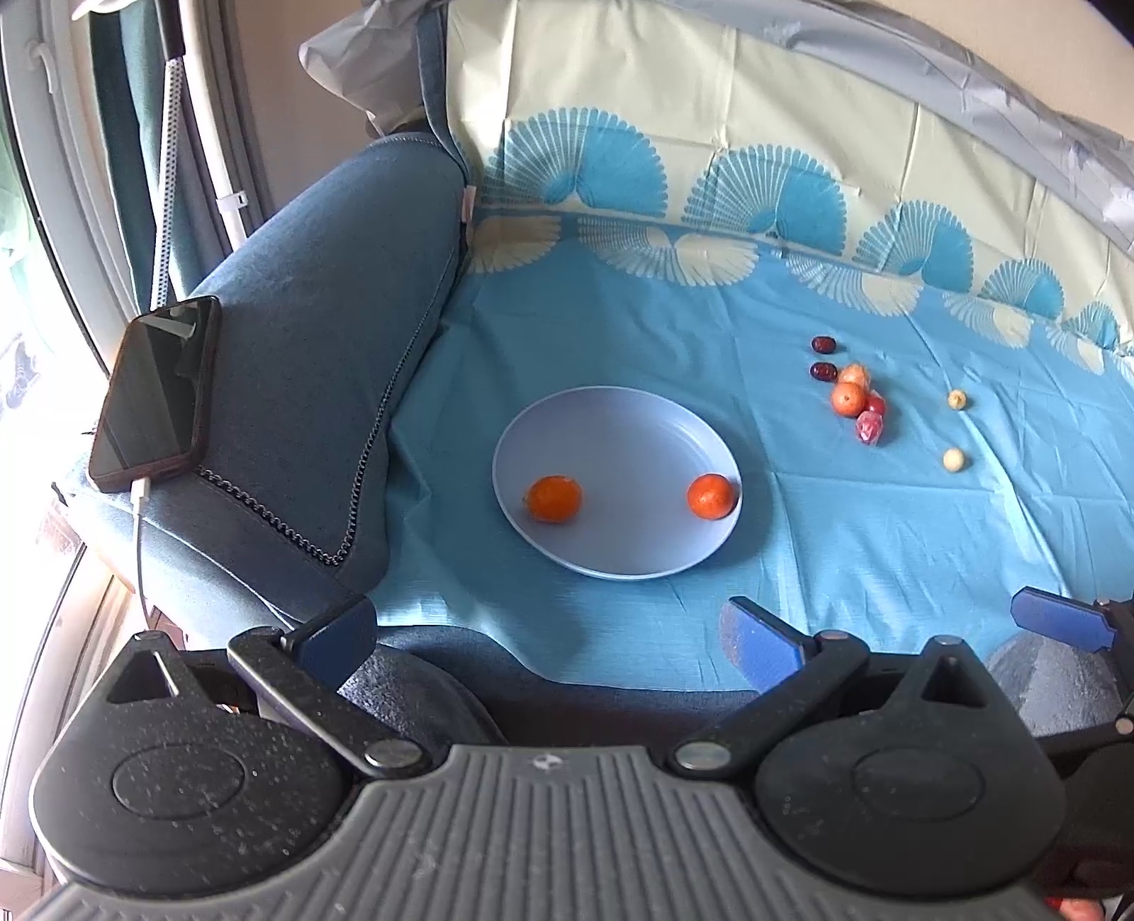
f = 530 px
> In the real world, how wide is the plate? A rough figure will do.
About 19 centimeters
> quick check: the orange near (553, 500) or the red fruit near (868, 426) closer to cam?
The orange
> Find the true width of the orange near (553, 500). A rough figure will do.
About 4 centimeters
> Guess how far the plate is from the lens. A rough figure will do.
About 44 centimeters
